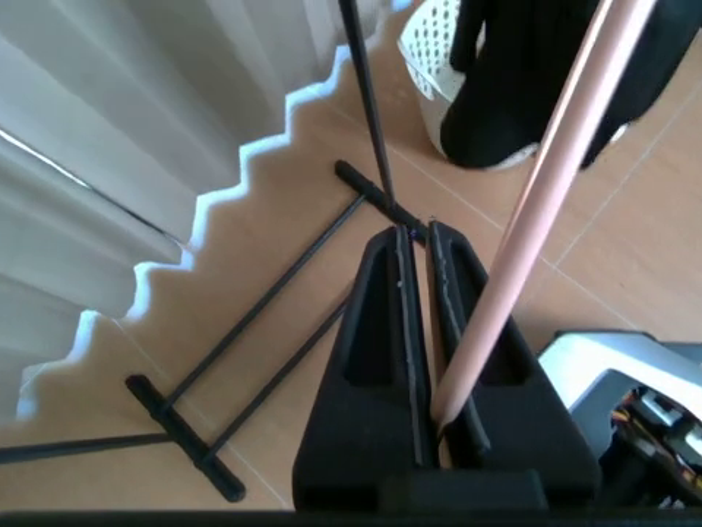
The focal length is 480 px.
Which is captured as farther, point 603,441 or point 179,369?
point 179,369

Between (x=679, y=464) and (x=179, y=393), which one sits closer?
(x=679, y=464)

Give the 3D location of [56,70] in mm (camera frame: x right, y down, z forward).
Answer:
(-500, -328, 838)

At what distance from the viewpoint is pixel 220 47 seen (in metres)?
1.061

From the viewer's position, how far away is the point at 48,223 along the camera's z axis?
39.56 inches

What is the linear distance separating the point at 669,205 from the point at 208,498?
4.362 ft

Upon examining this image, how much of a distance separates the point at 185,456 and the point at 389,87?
113.8cm

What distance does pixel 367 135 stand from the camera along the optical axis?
1.360 metres

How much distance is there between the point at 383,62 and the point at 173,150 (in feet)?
2.225

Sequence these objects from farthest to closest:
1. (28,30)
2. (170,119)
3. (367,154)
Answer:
(367,154), (170,119), (28,30)

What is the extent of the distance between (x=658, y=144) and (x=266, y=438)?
1248mm

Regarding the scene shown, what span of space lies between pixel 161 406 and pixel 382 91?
1045 mm

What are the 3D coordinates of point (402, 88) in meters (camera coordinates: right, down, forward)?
(0.153, -0.512, 1.390)

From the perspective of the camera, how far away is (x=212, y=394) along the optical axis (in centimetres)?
121.3

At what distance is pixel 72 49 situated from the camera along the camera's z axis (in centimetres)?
82.8

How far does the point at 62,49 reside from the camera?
32.13 inches

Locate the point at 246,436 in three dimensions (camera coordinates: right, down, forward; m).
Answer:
(-0.251, 0.420, 1.166)

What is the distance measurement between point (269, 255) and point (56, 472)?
75.5cm

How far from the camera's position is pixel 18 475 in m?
1.243

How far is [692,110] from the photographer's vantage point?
1207mm

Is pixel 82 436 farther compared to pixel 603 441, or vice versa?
pixel 82 436

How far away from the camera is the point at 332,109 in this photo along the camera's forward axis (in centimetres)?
141.3

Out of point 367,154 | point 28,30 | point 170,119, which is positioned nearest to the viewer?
point 28,30
